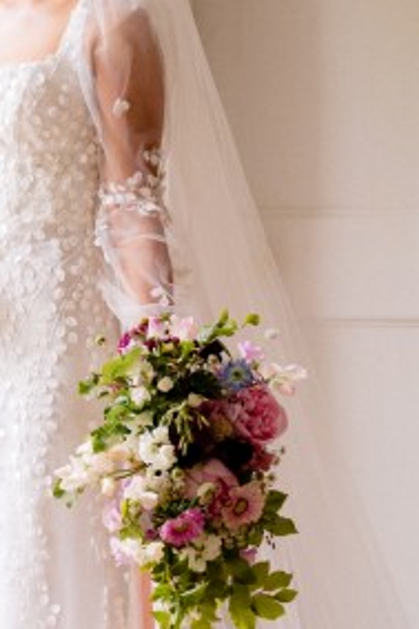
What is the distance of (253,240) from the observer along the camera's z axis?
284 centimetres

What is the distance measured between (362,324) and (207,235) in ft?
3.60

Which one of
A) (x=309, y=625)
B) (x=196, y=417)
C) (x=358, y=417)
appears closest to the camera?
(x=196, y=417)

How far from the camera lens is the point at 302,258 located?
3855mm

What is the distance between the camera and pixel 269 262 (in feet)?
9.38

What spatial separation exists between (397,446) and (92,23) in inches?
60.1

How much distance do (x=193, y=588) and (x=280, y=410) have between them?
0.92ft

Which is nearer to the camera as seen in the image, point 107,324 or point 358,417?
point 107,324

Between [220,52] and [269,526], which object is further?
[220,52]

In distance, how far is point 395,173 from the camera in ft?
12.5

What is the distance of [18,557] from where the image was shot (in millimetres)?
2701

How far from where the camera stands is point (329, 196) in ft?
12.6

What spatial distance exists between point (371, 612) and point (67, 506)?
586mm

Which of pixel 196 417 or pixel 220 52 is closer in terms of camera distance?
pixel 196 417

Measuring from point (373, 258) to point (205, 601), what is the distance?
1.62m

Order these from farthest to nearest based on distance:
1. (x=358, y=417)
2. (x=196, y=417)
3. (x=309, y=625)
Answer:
(x=358, y=417), (x=309, y=625), (x=196, y=417)

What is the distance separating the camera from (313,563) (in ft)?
9.17

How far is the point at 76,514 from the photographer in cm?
270

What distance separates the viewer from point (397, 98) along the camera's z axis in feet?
12.5

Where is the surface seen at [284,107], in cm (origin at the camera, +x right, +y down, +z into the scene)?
(17, -48, 386)

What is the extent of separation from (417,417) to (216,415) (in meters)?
1.54

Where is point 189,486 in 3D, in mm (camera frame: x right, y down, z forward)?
(-28, 242, 2344)

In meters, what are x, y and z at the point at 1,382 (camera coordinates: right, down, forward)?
(-0.34, 0.11, 2.74)
